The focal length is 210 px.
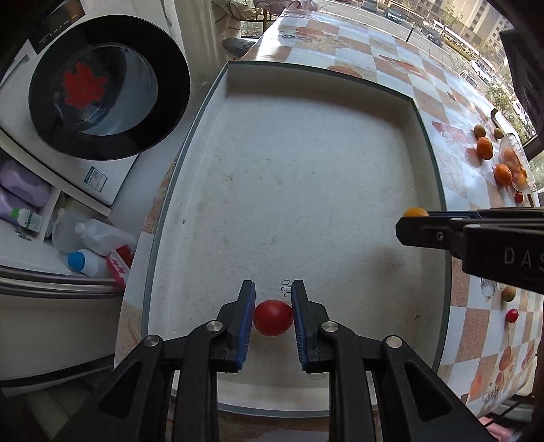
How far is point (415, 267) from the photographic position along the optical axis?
0.15 m

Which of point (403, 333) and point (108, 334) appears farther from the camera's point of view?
point (108, 334)

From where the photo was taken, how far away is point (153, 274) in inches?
4.41

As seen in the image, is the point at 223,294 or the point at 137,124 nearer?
the point at 223,294

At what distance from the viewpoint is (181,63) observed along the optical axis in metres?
0.31

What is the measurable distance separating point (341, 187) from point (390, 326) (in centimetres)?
11.9

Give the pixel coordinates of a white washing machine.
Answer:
(108, 85)

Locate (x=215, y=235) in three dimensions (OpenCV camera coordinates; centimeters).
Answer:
(-4.3, 0.2, 14.9)

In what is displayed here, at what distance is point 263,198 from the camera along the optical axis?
6.18 inches

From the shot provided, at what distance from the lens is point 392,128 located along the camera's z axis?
186 millimetres

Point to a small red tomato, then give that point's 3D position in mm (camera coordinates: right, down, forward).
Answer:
[272,317], at (-1, 45, 106)

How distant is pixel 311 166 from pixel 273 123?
5.8 cm

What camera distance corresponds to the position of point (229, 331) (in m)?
0.08

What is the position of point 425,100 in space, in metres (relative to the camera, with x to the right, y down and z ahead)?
(0.236, -0.205, 0.213)

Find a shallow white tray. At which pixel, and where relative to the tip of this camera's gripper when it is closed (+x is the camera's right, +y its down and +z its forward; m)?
(413, 112), offset (0.153, -0.167, 0.034)

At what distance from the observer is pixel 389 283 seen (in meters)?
0.14

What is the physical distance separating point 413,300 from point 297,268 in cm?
10.5

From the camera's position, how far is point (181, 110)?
0.44 metres

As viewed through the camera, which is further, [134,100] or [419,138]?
[134,100]

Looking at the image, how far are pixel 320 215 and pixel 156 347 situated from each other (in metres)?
0.14
